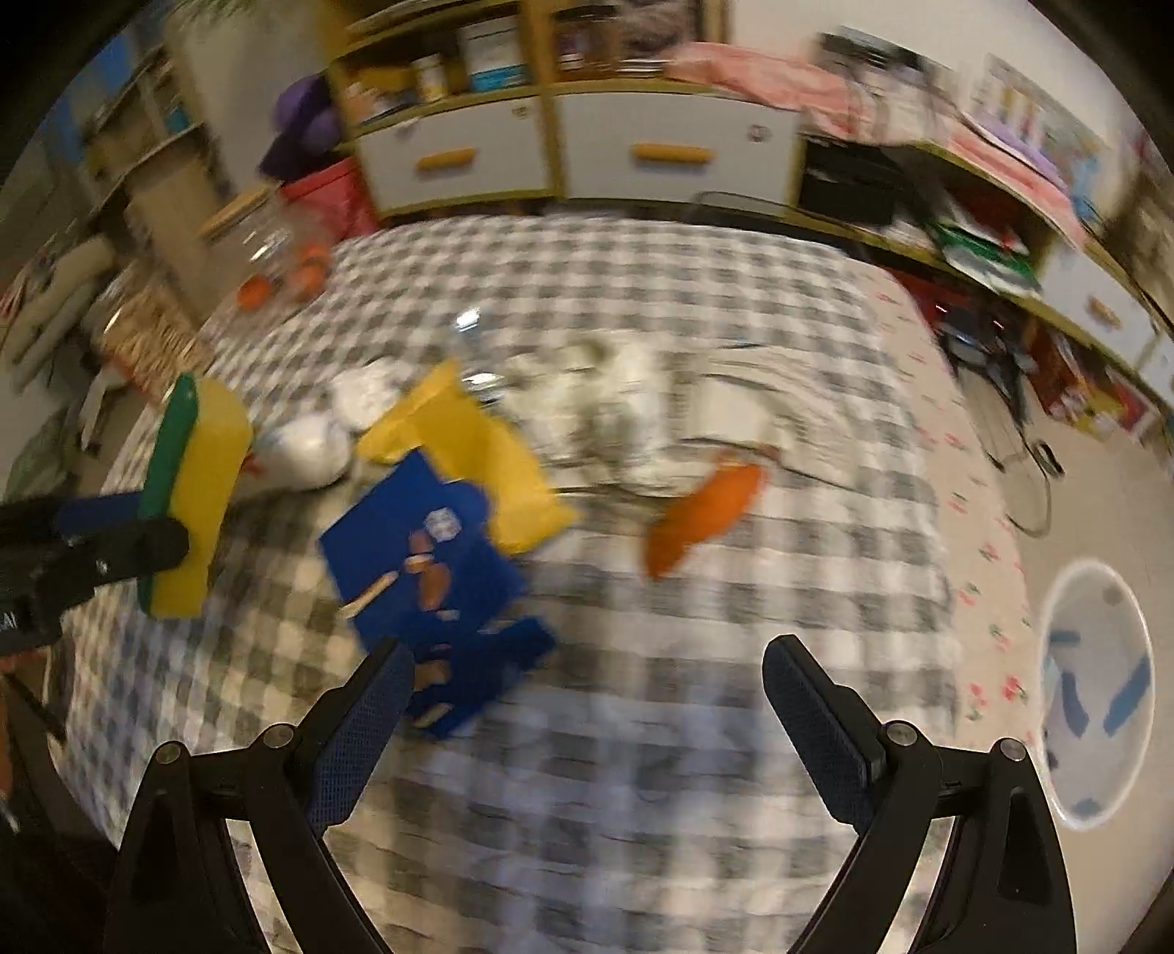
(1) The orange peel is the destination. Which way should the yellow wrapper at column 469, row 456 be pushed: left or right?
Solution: right
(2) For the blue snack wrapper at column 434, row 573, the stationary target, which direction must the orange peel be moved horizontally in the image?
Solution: left
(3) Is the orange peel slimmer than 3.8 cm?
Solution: yes
